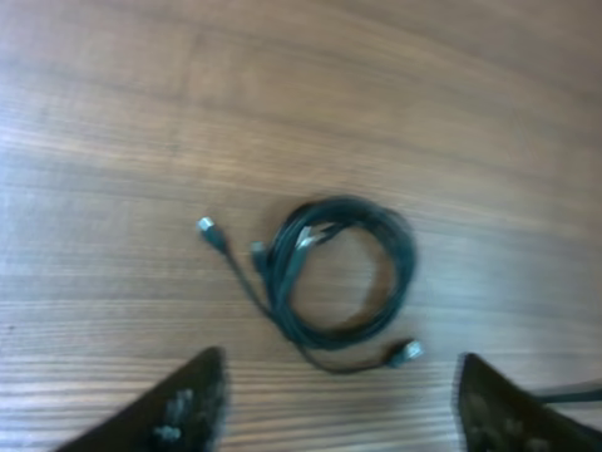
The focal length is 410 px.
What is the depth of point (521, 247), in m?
0.40
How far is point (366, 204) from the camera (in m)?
0.33
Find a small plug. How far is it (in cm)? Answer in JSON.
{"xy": [409, 349], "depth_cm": 34.2}
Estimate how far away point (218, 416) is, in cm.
9.1
